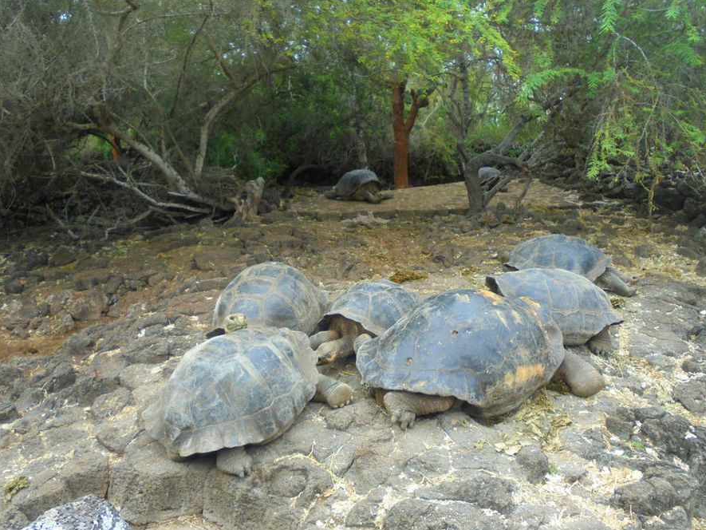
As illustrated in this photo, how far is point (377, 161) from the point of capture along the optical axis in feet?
49.0

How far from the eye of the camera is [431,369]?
135 inches

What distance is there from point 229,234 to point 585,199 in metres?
5.59

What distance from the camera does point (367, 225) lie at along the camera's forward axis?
349 inches

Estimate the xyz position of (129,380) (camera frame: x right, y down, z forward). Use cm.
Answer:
(-157, 81, 438)

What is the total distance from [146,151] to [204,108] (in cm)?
166

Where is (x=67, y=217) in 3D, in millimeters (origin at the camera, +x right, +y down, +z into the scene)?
(-4203, -697, 9220)

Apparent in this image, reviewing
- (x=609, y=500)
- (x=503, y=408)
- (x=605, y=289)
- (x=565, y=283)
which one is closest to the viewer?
(x=609, y=500)

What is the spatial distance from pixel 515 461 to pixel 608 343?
65.6 inches

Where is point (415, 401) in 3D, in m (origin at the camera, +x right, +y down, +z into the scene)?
(0.34, 0.75, 3.45)

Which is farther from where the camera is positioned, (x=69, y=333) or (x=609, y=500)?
(x=69, y=333)

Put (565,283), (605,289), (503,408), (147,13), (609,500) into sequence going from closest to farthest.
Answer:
(609,500) → (503,408) → (565,283) → (605,289) → (147,13)

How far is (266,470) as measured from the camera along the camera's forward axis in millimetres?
3260

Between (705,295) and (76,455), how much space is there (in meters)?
5.32

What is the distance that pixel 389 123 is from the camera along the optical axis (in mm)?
14006

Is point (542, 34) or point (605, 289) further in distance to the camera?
point (542, 34)

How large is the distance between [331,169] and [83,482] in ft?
37.6

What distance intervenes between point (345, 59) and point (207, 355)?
23.0ft

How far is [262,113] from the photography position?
11266mm

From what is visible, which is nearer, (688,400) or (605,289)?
(688,400)

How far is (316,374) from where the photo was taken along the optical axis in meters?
3.74

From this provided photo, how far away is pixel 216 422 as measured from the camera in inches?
126

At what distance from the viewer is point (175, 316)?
5444 mm
